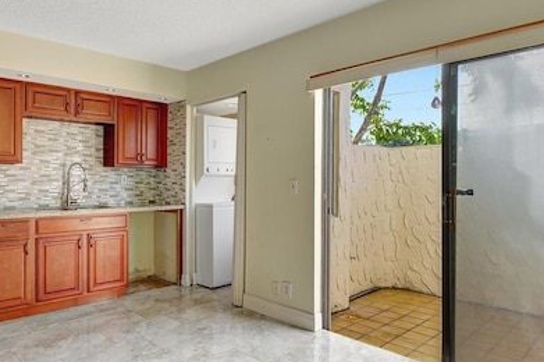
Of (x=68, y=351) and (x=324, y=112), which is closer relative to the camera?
(x=68, y=351)

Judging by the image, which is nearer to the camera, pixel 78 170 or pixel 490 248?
pixel 490 248

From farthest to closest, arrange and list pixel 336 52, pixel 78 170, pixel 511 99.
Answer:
pixel 78 170 > pixel 336 52 > pixel 511 99

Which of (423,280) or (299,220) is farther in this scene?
(423,280)

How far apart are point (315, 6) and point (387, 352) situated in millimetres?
2553

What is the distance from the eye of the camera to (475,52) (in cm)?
257

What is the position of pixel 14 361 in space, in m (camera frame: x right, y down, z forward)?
(-1.75, 1.23, 2.55)

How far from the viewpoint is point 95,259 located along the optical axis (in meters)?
3.86

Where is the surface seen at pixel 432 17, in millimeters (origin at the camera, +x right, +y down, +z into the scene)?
(999, -1048, 2787)

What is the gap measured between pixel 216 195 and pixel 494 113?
3117 mm

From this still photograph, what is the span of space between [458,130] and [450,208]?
19.7 inches

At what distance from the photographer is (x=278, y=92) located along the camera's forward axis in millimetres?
3667

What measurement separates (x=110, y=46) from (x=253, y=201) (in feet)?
6.60

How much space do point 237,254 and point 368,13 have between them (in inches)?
93.6

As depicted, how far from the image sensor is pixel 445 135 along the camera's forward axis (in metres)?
2.82

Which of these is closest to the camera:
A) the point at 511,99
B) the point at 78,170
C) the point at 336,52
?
the point at 511,99

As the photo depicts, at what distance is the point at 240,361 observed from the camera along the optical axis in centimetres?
279

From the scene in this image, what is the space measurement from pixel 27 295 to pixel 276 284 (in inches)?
88.1

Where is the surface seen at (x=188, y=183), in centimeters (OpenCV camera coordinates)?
(-98, 2, 463)

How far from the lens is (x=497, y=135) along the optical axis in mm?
2689

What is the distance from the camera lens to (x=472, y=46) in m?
2.58

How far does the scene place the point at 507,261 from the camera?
2.66m

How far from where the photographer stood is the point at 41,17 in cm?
294
